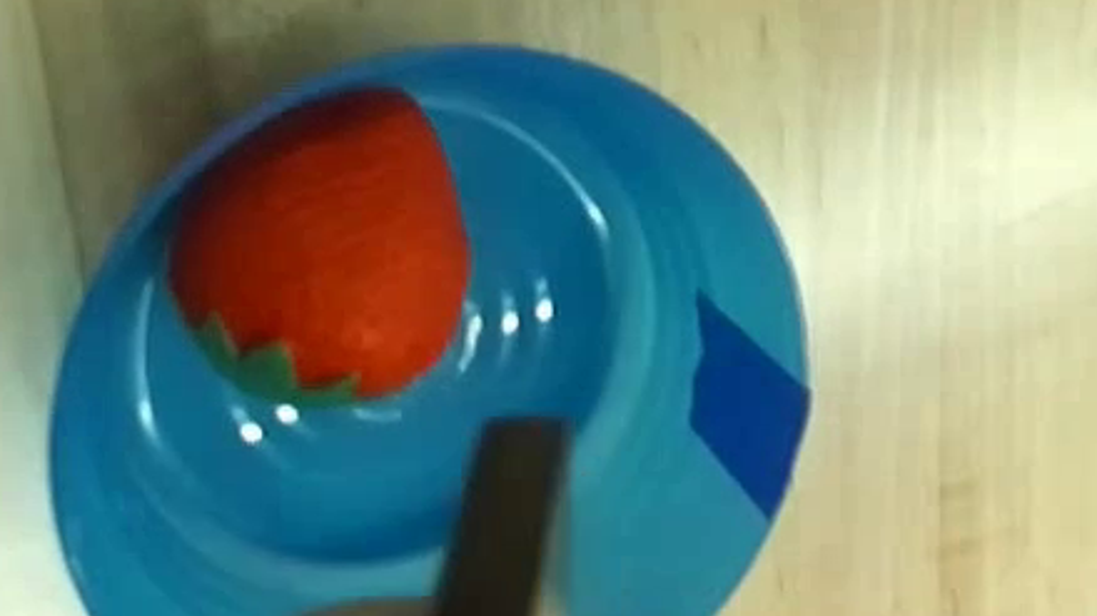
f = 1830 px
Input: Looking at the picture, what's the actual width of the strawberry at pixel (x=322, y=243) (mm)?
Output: About 44 millimetres
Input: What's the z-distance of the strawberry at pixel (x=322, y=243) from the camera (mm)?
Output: About 270 millimetres
